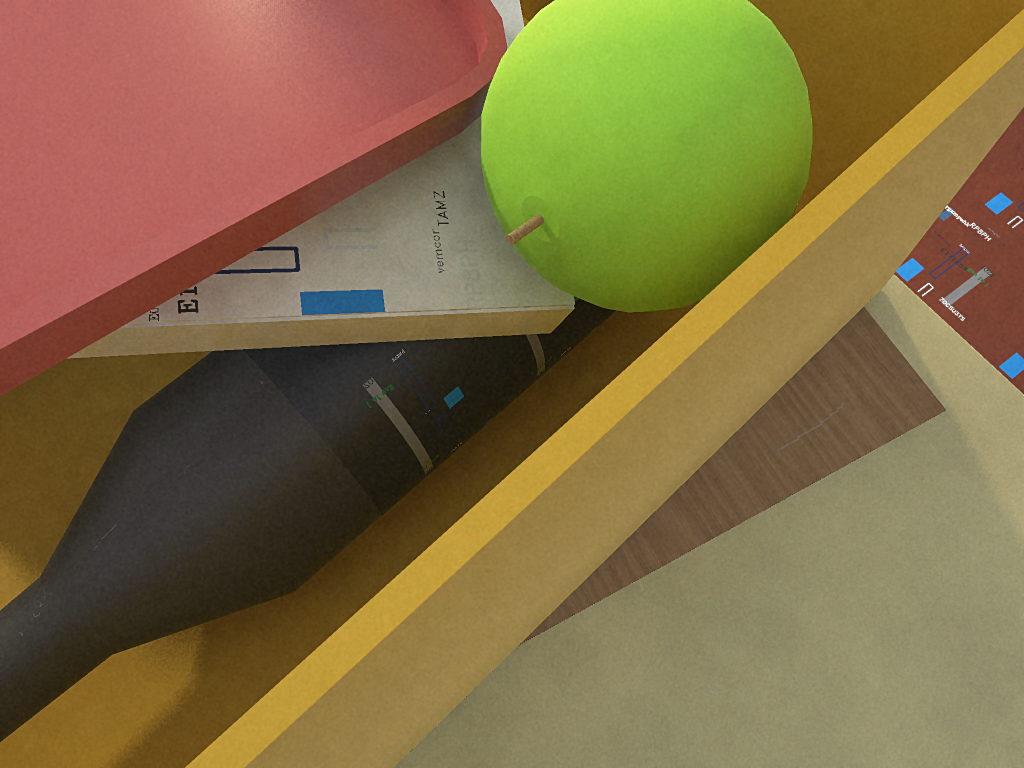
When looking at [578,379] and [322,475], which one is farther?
[578,379]

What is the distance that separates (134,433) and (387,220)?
0.096 meters

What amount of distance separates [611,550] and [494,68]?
160 millimetres

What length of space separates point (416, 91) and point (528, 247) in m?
0.055

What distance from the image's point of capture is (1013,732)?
0.889 feet

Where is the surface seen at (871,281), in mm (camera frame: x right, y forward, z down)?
(122, 281, -35)

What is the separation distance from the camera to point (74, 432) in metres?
0.315

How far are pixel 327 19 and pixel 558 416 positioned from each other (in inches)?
6.19

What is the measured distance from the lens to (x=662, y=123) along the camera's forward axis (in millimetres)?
170

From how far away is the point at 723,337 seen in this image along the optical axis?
0.150 meters

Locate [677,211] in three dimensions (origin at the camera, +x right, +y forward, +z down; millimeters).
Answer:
(35, 177, -37)

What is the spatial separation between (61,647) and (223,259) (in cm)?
13.7

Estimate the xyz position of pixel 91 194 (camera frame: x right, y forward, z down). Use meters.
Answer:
(-0.087, 0.172, -0.039)

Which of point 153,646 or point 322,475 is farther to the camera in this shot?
point 153,646

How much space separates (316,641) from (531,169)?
0.594 feet

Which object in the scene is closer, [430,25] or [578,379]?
[430,25]

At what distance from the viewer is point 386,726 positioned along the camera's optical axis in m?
0.189

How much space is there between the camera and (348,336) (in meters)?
0.233

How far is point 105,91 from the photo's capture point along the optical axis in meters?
0.189

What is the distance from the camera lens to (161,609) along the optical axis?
23.7 centimetres

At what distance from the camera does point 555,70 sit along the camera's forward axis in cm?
17.9
